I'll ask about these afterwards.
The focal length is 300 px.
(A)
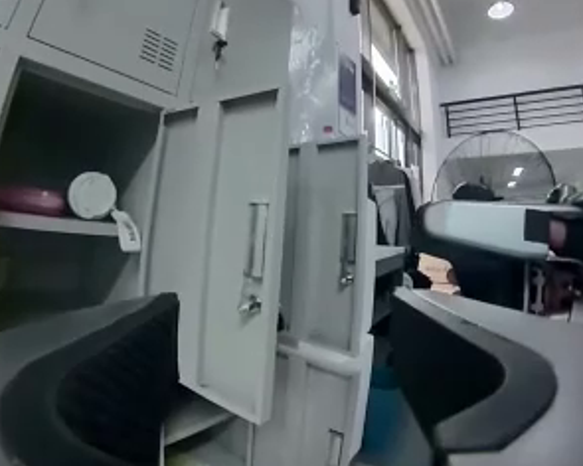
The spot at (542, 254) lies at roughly 151 mm from the camera.
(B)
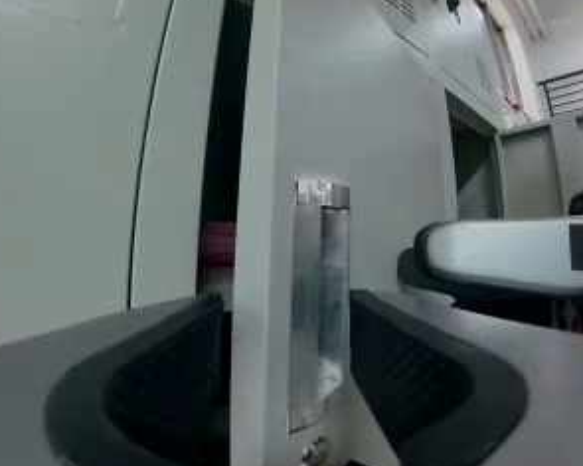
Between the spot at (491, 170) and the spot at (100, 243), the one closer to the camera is the spot at (100, 243).
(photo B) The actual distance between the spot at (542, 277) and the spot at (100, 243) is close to 172 mm.
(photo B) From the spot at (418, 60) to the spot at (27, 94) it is 345 mm.
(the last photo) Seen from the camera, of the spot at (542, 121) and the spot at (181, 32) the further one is the spot at (542, 121).
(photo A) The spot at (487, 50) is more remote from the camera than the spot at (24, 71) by 4589 mm.
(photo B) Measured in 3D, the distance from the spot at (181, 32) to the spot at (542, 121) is 568 mm.
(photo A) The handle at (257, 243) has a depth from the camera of 361 mm.
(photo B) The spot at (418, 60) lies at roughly 278 mm from the camera.
